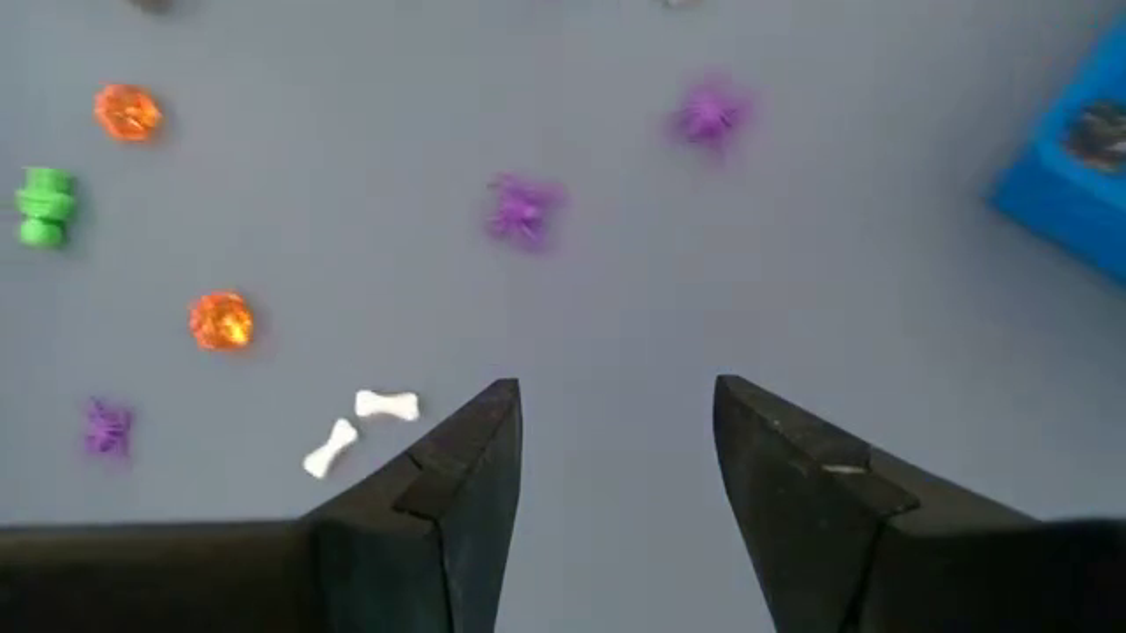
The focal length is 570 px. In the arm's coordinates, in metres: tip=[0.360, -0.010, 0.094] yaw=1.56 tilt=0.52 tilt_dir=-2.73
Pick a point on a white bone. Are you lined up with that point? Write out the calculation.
White bone: pixel (342, 438)
Going straight down, the gripper lands at: (654, 400)
Gap right in the image ≈ -0.121 m
Gap up in the image ≈ -0.015 m
Image right, in the arm's axes = (cos(yaw), sin(yaw)) = (cos(1.56), sin(1.56)) = (0.011, 1.000)
Image up, in the arm's axes = (-sin(yaw), cos(yaw)) = (-1.000, 0.011)
Move = gap right × image right + gap up × image up = -0.121 × (0.011, 1.000) + (-0.015) × (-1.000, 0.011) = (0.014, -0.121) m
Goal = tip + move = (0.360, -0.010) + (0.014, -0.121) = (0.374, -0.131) m
Length of the move = √(0.014² + (-0.121)²) = 0.122 m
Lined up (within 0.02 m)? 0.122 ≥ 0.02, so no
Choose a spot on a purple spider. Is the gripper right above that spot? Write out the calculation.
Purple spider: pixel (530, 199)
Going straight down, the gripper lands at: (654, 400)
Gap right in the image ≈ -0.044 m
Gap up in the image ≈ 0.076 m
Image right, in the arm's axes = (cos(yaw), sin(yaw)) = (cos(1.56), sin(1.56)) = (0.011, 1.000)
Image up, in the arm's axes = (-sin(yaw), cos(yaw)) = (-1.000, 0.011)
Move = gap right × image right + gap up × image up = -0.044 × (0.011, 1.000) + 0.076 × (-1.000, 0.011) = (-0.076, -0.043) m
Goal = tip + move = (0.360, -0.010) + (-0.076, -0.043) = (0.284, -0.053) m
Length of the move = √((-0.076)² + (-0.043)²) = 0.087 m
Lined up (within 0.02 m)? 0.087 ≥ 0.02, so no
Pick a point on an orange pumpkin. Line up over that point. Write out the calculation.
Orange pumpkin: pixel (127, 113)
Going straight down, the gripper lands at: (654, 400)
Gap right in the image ≈ -0.222 m
Gap up in the image ≈ 0.123 m
Image right, in the arm's axes = (cos(yaw), sin(yaw)) = (cos(1.56), sin(1.56)) = (0.011, 1.000)
Image up, in the arm's axes = (-sin(yaw), cos(yaw)) = (-1.000, 0.011)
Move = gap right × image right + gap up × image up = -0.222 × (0.011, 1.000) + 0.123 × (-1.000, 0.011) = (-0.125, -0.221) m
Goal = tip + move = (0.360, -0.010) + (-0.125, -0.221) = (0.235, -0.231) m
Length of the move = √((-0.125)² + (-0.221)²) = 0.254 m
Lined up already (within 0.02 m)? 0.254 ≥ 0.02, so no
